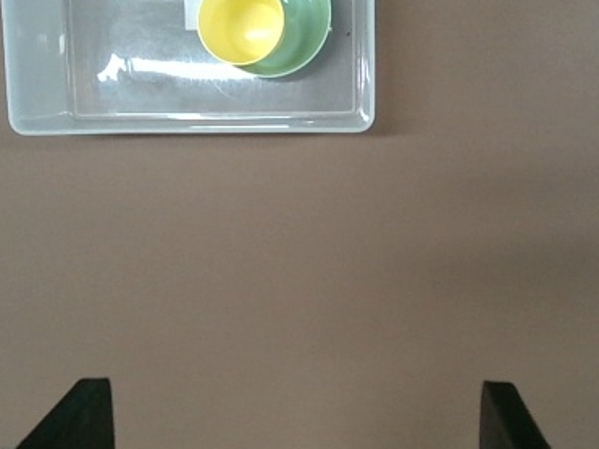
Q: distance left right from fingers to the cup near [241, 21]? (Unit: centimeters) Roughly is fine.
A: left: 7
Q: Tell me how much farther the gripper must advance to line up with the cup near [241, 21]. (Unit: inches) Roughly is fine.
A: 16
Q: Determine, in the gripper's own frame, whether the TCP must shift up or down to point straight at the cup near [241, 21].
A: up
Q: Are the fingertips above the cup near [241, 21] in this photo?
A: no
